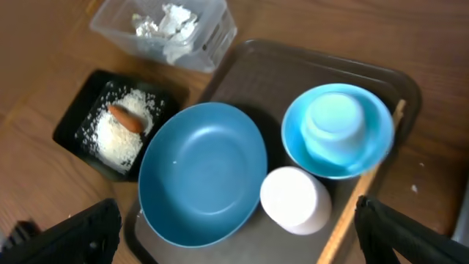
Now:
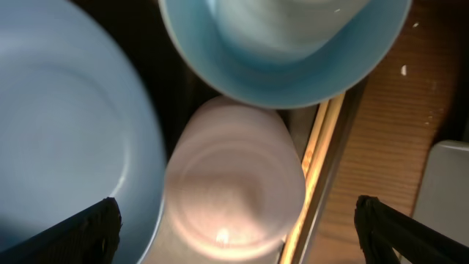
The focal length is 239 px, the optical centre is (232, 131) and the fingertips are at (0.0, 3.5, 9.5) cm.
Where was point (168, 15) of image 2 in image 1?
[284, 137]
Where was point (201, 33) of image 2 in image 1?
[298, 146]
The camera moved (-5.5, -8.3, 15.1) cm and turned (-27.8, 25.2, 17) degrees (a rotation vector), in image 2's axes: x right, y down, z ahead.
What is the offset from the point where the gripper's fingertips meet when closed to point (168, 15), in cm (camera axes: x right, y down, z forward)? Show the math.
Match in image 1: (284, 137)
Lens distortion: small, but the point shifts too little to triangulate reliably
Estimated depth ≈ 11.6 cm
Right of the camera = (x − centre x) × depth ÷ focal length = (168 − 232) × 11.6 ÷ 239 = -3.1 cm
Down from the camera = (y − centre y) × depth ÷ focal length = (15 − 131) × 11.6 ÷ 239 = -5.6 cm
Offset = (right, down, depth) − fingertips = (-3.1, -5.6, 11.6) − (0.0, 3.5, 9.5) = (-3.1, -9.1, 2.1) cm
Is that point where the fingertips would close? no
